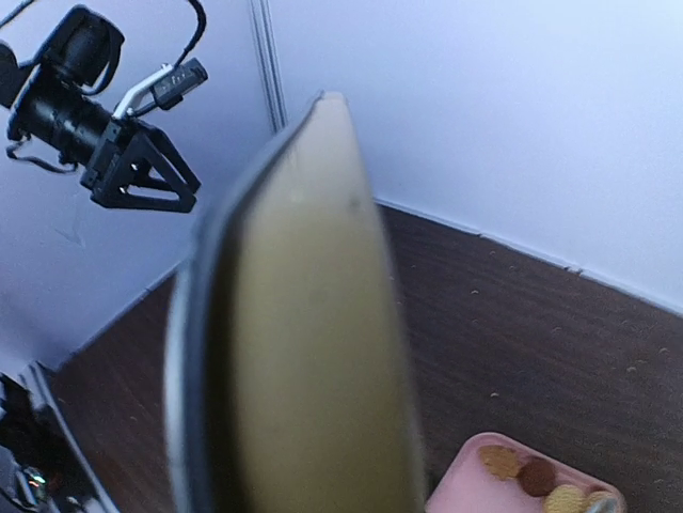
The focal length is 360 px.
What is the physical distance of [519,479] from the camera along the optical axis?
1.034ft

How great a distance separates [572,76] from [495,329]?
0.387 m

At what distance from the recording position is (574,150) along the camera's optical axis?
0.467 m

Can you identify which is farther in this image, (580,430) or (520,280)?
(520,280)

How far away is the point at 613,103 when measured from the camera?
1.276ft

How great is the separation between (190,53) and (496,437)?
0.787 metres

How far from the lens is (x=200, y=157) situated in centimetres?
68.2

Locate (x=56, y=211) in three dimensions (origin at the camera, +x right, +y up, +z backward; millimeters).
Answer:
(-482, 71, -464)

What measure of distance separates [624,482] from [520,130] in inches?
20.55

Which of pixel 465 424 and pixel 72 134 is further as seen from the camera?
pixel 465 424

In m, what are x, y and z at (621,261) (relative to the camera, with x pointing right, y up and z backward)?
(0.477, -0.012, -0.503)

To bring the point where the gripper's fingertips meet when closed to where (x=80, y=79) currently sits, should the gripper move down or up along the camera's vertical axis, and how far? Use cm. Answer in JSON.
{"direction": "up", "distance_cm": 21.4}

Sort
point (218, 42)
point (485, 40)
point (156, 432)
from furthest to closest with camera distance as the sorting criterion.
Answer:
point (218, 42) > point (485, 40) > point (156, 432)

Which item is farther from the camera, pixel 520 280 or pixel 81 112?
pixel 520 280

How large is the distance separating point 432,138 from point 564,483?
568 millimetres

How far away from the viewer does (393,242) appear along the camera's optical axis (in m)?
0.650

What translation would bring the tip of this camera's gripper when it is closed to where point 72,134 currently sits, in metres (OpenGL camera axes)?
(-0.246, 0.161, -0.153)

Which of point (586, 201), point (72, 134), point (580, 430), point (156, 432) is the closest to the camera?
point (72, 134)

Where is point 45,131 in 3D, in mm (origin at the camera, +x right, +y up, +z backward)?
(-273, 110, -235)

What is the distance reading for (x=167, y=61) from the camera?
54.0cm

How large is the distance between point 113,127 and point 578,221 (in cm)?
65.0

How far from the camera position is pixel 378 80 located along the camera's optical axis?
607 mm

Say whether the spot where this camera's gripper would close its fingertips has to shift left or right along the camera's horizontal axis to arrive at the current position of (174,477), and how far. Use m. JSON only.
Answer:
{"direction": "left", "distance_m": 0.215}

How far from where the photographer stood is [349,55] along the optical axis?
0.606 meters

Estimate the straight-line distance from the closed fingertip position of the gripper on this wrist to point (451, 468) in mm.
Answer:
329

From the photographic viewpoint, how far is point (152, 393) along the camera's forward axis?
0.448m

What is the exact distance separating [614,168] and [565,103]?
0.413ft
